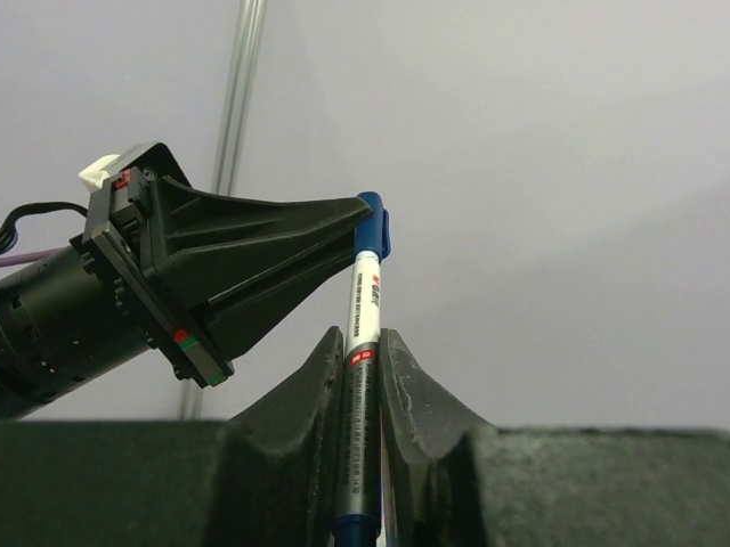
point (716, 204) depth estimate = 24.4 inches
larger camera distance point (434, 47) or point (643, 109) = point (434, 47)
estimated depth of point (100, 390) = 30.2 inches
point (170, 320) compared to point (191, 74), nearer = point (170, 320)
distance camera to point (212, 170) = 34.2 inches
